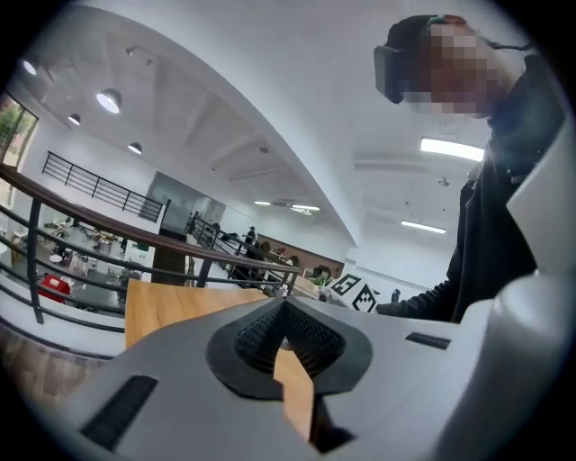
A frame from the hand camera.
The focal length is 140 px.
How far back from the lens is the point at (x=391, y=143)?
1.62 meters.
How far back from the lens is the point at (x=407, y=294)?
2.96 meters.
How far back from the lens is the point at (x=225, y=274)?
2.65 meters.
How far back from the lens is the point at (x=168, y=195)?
4.05 meters.
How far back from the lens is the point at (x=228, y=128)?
2.64 meters.
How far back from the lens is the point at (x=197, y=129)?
2.83 meters.
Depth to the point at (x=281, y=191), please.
4.82 meters.
